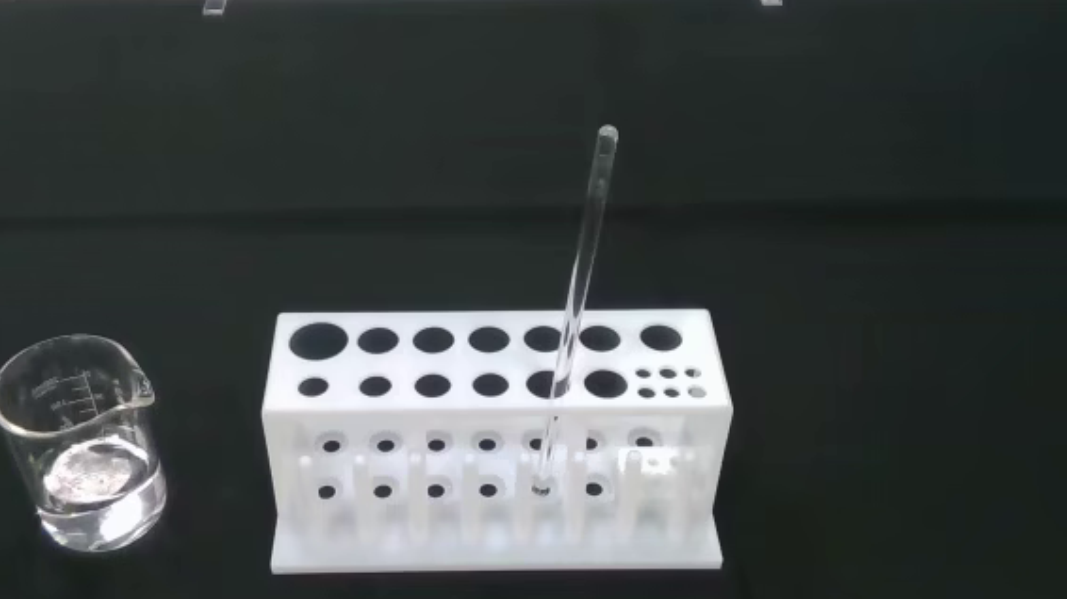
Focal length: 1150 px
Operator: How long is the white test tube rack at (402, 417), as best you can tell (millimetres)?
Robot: About 228 mm.
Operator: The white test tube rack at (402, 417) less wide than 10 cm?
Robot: No.
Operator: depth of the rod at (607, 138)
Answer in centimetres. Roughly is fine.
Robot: About 45 cm.
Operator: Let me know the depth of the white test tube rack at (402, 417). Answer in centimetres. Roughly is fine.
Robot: About 56 cm.
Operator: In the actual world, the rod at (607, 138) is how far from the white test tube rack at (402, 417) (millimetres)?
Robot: About 183 mm.
